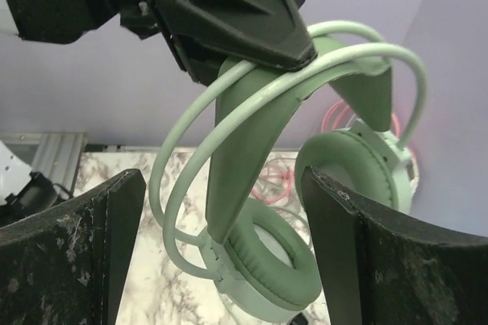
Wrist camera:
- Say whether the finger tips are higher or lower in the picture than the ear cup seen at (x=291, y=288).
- higher
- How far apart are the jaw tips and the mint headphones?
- 11.1 cm
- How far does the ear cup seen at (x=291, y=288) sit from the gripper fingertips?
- 12.8 cm
